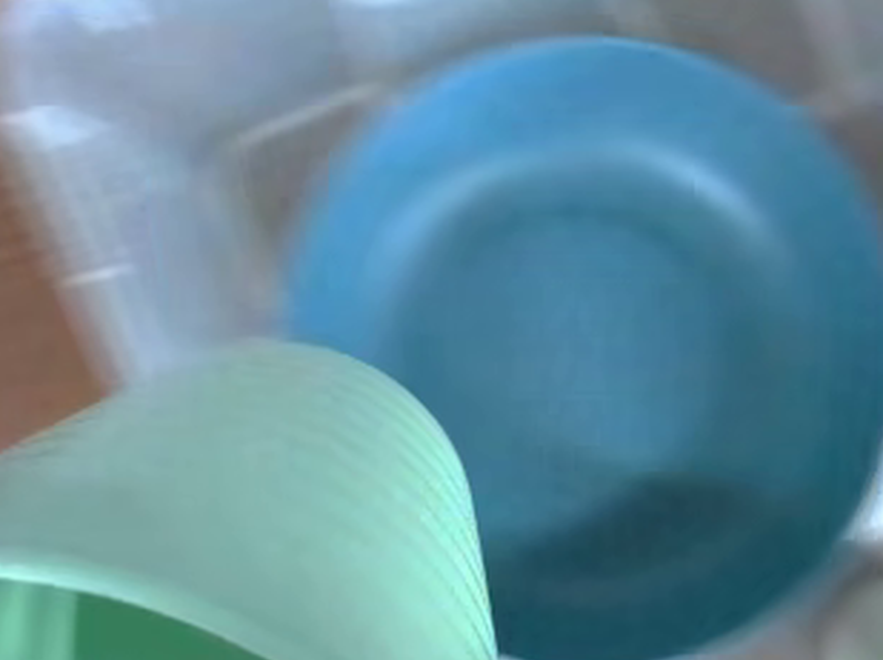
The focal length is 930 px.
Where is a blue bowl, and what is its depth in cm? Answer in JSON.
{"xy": [590, 250], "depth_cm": 34.5}
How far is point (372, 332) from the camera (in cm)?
33.5
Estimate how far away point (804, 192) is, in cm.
31.4
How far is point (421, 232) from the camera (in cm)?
33.3
